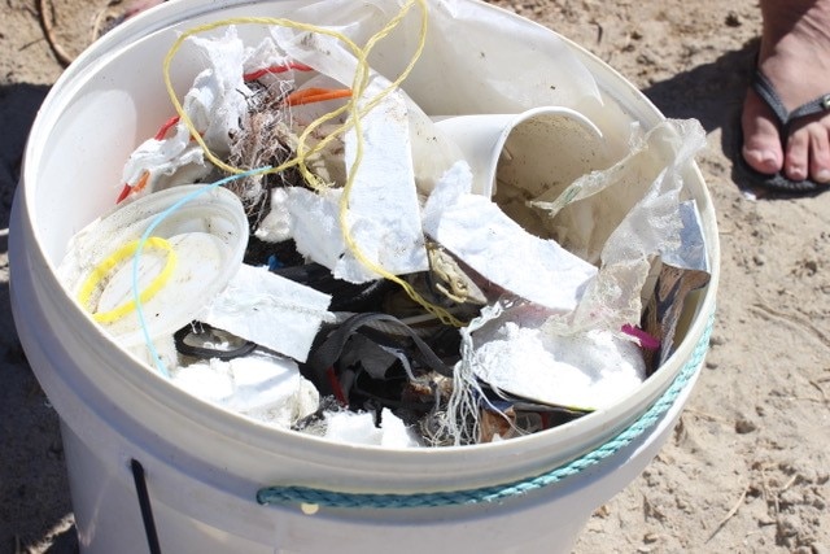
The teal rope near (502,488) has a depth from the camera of 64.0 centimeters.
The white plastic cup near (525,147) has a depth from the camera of 84.8 centimeters.
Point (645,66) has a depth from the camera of 126.3 centimeters.
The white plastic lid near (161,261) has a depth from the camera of 72.9 centimeters.
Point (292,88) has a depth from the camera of 81.7 centimeters.
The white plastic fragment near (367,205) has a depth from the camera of 74.0 centimeters.
